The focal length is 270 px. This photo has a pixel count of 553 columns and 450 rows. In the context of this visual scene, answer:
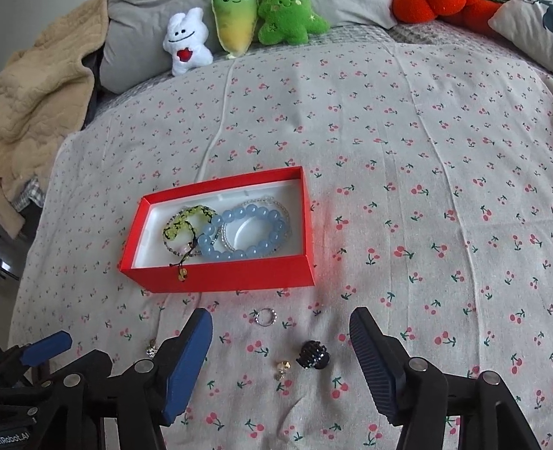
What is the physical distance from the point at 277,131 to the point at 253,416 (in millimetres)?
328

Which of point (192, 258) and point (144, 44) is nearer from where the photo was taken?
point (192, 258)

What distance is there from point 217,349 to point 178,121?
0.39 m

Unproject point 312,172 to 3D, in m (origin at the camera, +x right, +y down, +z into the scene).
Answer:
(0.040, -0.060, 0.297)

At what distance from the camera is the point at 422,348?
16.7 centimetres

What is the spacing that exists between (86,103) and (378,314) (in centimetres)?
102.4

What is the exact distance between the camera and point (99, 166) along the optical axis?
1.624 feet

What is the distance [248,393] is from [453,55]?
1.924 ft

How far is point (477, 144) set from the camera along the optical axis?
260 millimetres

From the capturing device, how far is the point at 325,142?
0.31 meters

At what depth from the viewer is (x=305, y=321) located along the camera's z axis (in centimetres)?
21.2

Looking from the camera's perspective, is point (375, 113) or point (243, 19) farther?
point (243, 19)

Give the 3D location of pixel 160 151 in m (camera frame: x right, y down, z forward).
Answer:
(-0.198, -0.128, 0.414)

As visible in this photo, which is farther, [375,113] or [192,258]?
[375,113]

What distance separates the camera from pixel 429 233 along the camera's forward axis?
0.22m

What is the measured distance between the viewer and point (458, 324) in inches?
6.58

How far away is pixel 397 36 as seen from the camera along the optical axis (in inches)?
21.10

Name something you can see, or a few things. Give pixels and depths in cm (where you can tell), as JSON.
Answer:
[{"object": "green bead bracelet", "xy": [184, 224]}, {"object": "black clip", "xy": [312, 355], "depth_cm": 18.0}, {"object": "red box", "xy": [226, 277], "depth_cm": 22.3}, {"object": "beige blanket", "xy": [31, 116]}, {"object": "small gold stud", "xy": [281, 366], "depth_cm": 19.3}, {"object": "silver ring", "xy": [266, 317]}]
